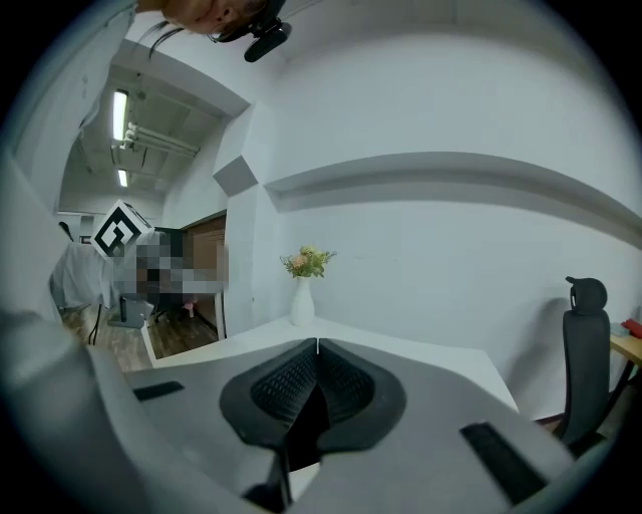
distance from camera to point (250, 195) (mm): 901
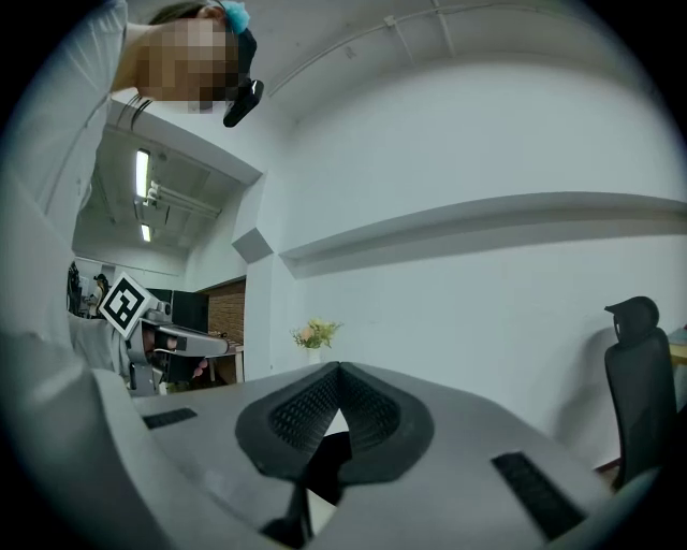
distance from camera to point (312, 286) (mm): 1032
